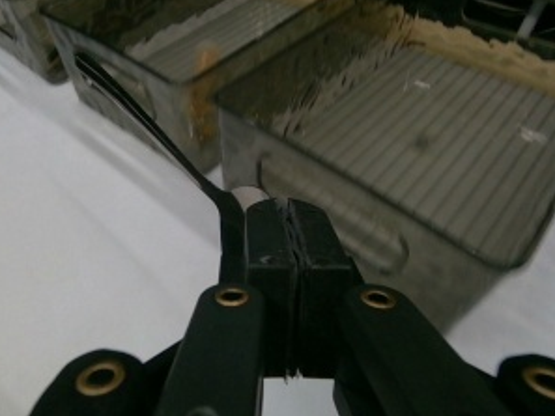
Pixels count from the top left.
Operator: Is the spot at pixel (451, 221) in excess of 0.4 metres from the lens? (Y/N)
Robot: N
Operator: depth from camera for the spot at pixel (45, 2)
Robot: 29.4 centimetres or so.
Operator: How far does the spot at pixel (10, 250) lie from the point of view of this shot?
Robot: I'd estimate 23.5 centimetres.
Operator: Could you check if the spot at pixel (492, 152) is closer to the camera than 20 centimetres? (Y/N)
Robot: N
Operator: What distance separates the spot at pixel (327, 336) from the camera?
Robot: The depth is 7.8 centimetres.
